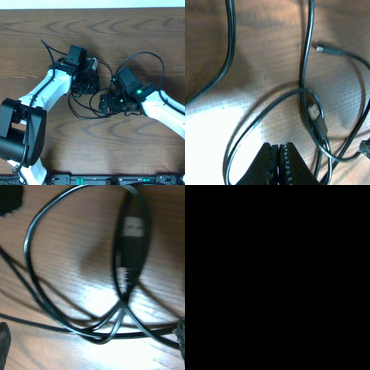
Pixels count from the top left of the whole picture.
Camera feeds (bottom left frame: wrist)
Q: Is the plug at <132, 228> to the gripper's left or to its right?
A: Right
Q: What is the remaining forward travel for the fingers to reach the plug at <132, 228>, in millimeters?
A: About 46 mm
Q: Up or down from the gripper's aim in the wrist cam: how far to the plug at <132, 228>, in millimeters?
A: 54 mm up
